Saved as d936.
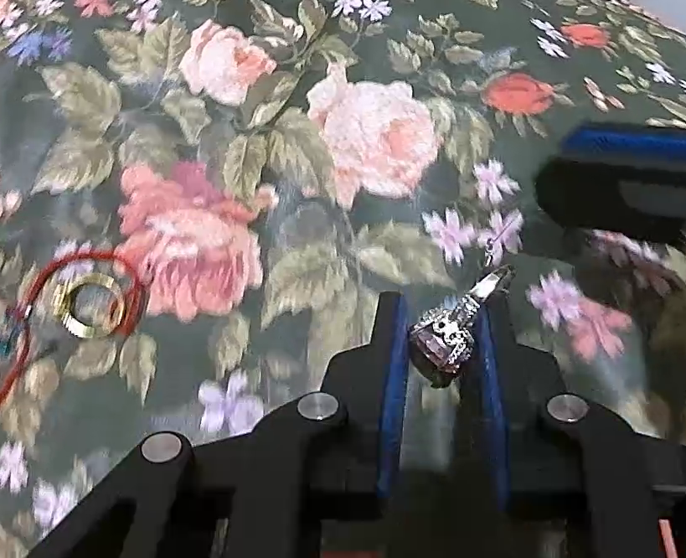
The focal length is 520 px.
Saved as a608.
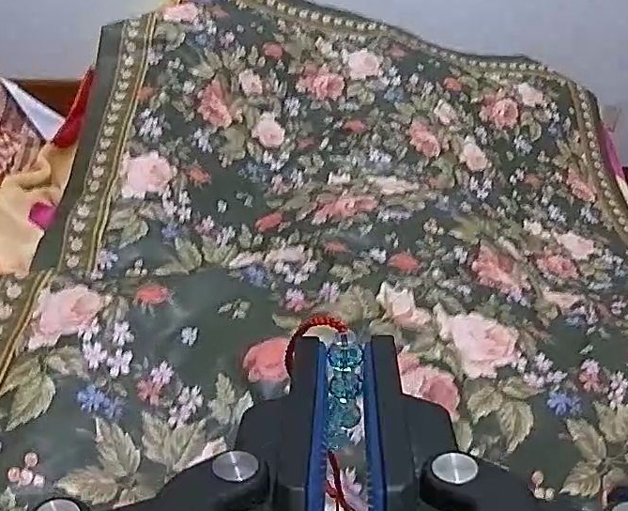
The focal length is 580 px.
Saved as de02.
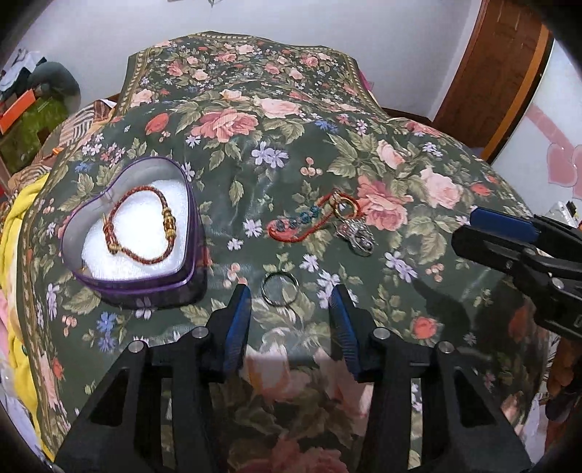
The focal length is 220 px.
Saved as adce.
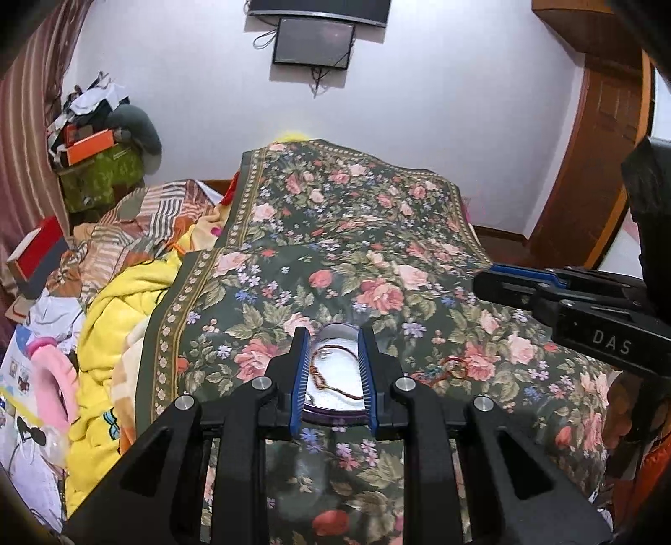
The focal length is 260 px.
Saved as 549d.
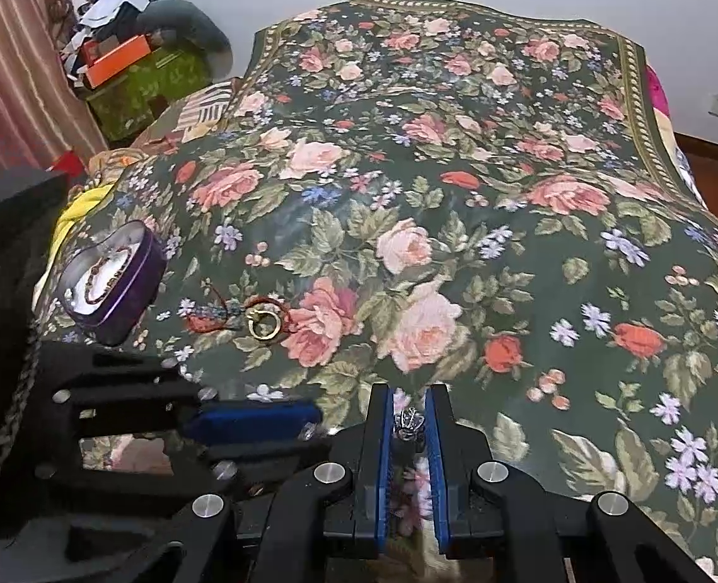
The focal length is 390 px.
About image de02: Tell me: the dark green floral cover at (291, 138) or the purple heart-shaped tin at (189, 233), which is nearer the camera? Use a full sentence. Comparing the dark green floral cover at (291, 138) and the purple heart-shaped tin at (189, 233), the smaller distance from the camera belongs to the purple heart-shaped tin.
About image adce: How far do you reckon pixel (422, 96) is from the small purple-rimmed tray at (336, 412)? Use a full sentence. The distance of pixel (422, 96) from the small purple-rimmed tray at (336, 412) is about 1633 millimeters.
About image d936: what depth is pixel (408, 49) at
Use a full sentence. Pixel (408, 49) sits 163 millimeters from the camera.
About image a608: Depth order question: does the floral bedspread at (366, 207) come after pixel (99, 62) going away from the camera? No.
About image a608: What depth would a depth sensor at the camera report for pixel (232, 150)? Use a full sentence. The camera sees pixel (232, 150) at a depth of 609 millimeters.
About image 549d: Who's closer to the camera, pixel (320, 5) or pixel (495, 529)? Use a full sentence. Between pixel (320, 5) and pixel (495, 529), the one closer to the camera is pixel (495, 529).
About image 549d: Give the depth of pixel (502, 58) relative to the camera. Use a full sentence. The scene depth at pixel (502, 58) is 526 millimeters.
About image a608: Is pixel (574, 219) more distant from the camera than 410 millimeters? Yes.
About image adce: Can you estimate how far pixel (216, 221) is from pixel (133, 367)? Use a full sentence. The 3D distance between pixel (133, 367) and pixel (216, 221) comes to 434 millimeters.
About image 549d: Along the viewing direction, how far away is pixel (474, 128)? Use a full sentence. By my estimate, pixel (474, 128) is 406 millimeters from the camera.
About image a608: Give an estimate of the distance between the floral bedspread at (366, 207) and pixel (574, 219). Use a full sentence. The direct distance between the floral bedspread at (366, 207) and pixel (574, 219) works out to 341 millimeters.
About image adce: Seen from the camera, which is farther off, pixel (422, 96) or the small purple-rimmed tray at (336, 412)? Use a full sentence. Of pixel (422, 96) and the small purple-rimmed tray at (336, 412), the camera is farther from pixel (422, 96).
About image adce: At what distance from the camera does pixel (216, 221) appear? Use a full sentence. The camera sees pixel (216, 221) at a depth of 577 millimeters.
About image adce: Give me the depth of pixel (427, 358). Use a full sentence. Pixel (427, 358) is at a depth of 277 millimeters.
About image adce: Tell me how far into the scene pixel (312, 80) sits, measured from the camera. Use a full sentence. By my estimate, pixel (312, 80) is 1131 millimeters from the camera.
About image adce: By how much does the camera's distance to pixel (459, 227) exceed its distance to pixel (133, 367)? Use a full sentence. The front-to-back separation from pixel (133, 367) back to pixel (459, 227) is 568 millimeters.
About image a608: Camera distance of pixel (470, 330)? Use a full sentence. By my estimate, pixel (470, 330) is 361 millimeters from the camera.
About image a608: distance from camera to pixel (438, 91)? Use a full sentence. Pixel (438, 91) has a depth from the camera of 749 millimeters.
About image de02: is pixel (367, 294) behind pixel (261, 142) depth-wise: No.
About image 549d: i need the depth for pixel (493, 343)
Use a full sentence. The estimated depth of pixel (493, 343) from the camera is 151 millimeters.
